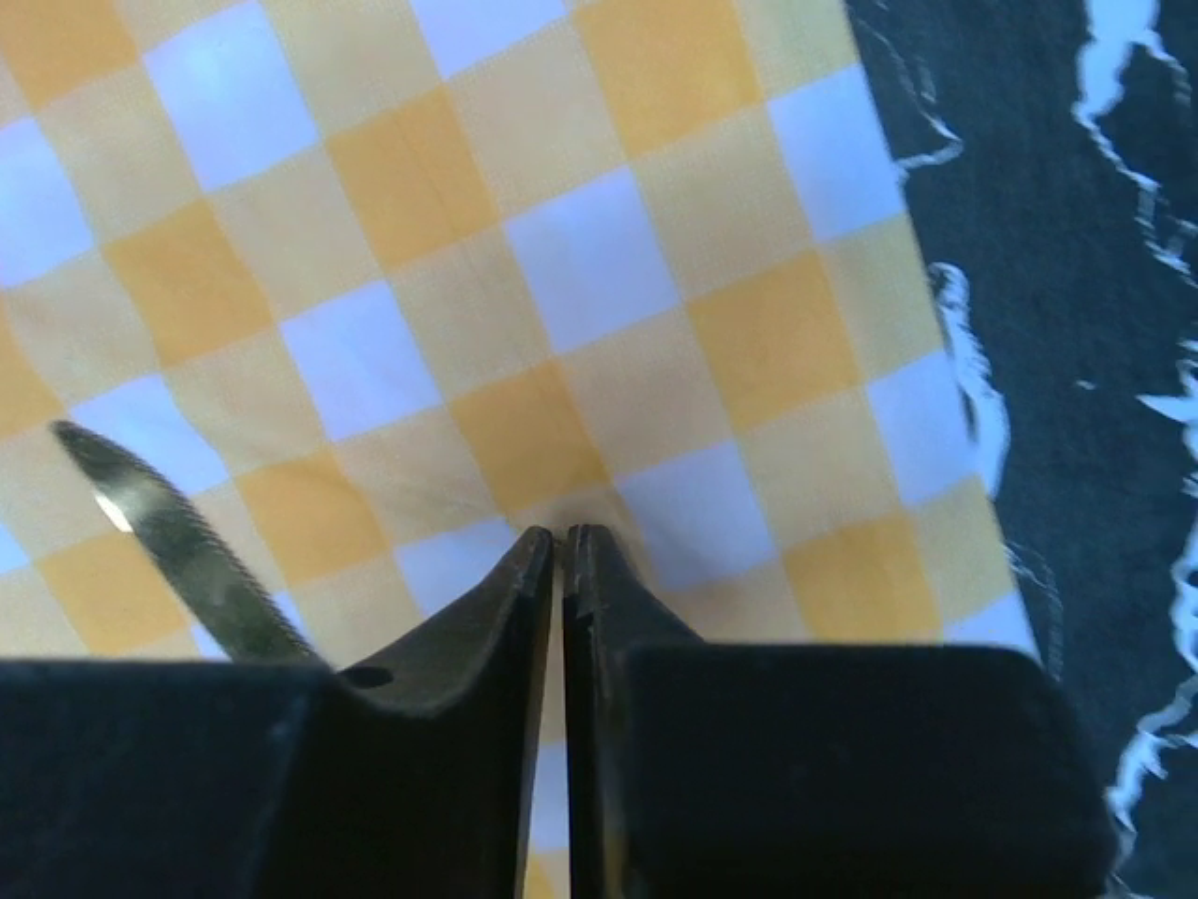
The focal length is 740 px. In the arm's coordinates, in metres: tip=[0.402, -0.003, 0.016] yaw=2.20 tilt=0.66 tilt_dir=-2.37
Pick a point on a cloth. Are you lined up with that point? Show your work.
Cloth: pixel (422, 280)
Spot straight below the gripper: (560, 539)
Offset right in the image: about -0.026 m
Offset up in the image: about 0.051 m
Image right, in the arm's axes = (cos(yaw), sin(yaw)) = (cos(2.20), sin(2.20)) = (-0.589, 0.808)
Image up, in the arm's axes = (-sin(yaw), cos(yaw)) = (-0.808, -0.589)
Move = offset right * image right + offset up * image up = -0.026 * (-0.589, 0.808) + 0.051 * (-0.808, -0.589) = (-0.026, -0.051) m
Goal = tip + move = (0.402, -0.003) + (-0.026, -0.051) = (0.376, -0.054) m
Length of the move = sqrt((-0.026)^2 + (-0.051)^2) = 0.057 m
Lined up (within 0.02 m)? 0.057 >= 0.02, so no
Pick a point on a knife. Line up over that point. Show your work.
Knife: pixel (139, 501)
Spot straight below the gripper: (560, 539)
Offset right in the image: about -0.090 m
Offset up in the image: about 0.005 m
Image right, in the arm's axes = (cos(yaw), sin(yaw)) = (cos(2.20), sin(2.20)) = (-0.589, 0.808)
Image up, in the arm's axes = (-sin(yaw), cos(yaw)) = (-0.808, -0.589)
Move = offset right * image right + offset up * image up = -0.090 * (-0.589, 0.808) + 0.005 * (-0.808, -0.589) = (0.049, -0.076) m
Goal = tip + move = (0.402, -0.003) + (0.049, -0.076) = (0.451, -0.079) m
Length of the move = sqrt(0.049^2 + (-0.076)^2) = 0.090 m
Lined up before the move (within 0.02 m)? 0.090 >= 0.02, so no
